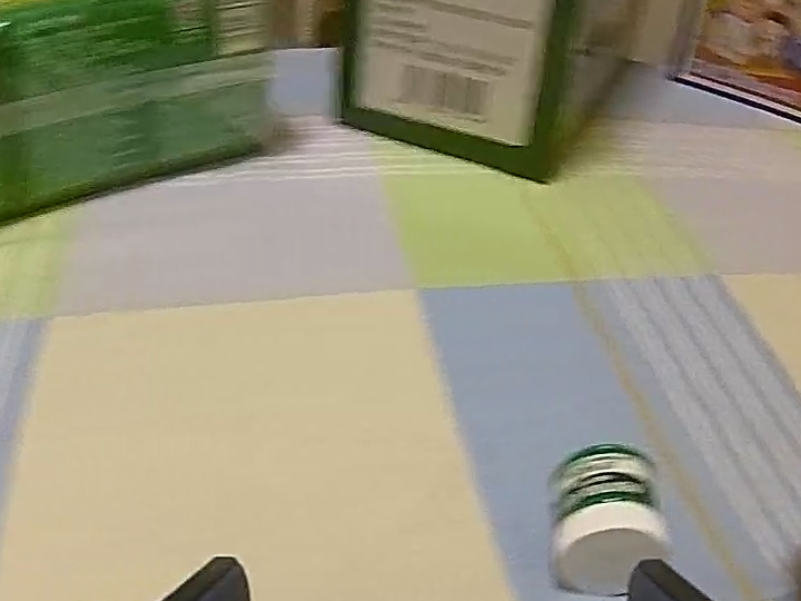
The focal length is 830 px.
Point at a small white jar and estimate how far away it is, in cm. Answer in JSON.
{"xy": [610, 524], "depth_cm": 21.4}
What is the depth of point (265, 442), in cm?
25.8
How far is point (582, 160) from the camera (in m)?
0.446
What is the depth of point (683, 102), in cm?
54.4
